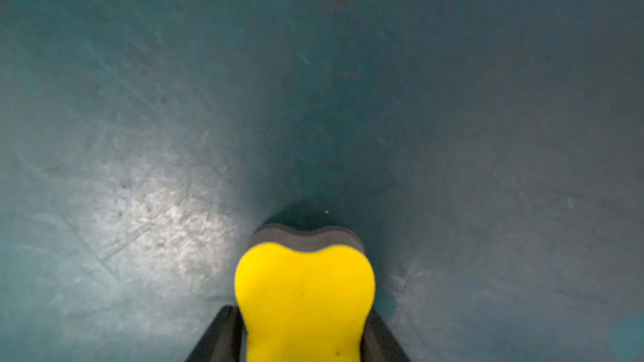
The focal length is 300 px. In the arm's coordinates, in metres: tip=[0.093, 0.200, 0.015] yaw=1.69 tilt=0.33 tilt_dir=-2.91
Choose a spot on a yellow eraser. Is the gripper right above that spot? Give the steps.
Yellow eraser: at (304, 276)
Spot straight below the gripper: (300, 331)
Error right in the image: about 0.000 m
Error up in the image: about 0.025 m
Image right, in the arm's axes = (cos(yaw), sin(yaw)) = (cos(1.69), sin(1.69)) = (-0.119, 0.993)
Image up, in the arm's axes = (-sin(yaw), cos(yaw)) = (-0.993, -0.119)
Move = error right * image right + error up * image up = 0.000 * (-0.119, 0.993) + 0.025 * (-0.993, -0.119) = (-0.025, -0.003) m
Target = tip + move = (0.093, 0.200) + (-0.025, -0.003) = (0.068, 0.197) m
Distance to move = sqrt((-0.025)^2 + (-0.003)^2) = 0.025 m
Lined up (within 0.02 m)? 0.025 >= 0.02, so no
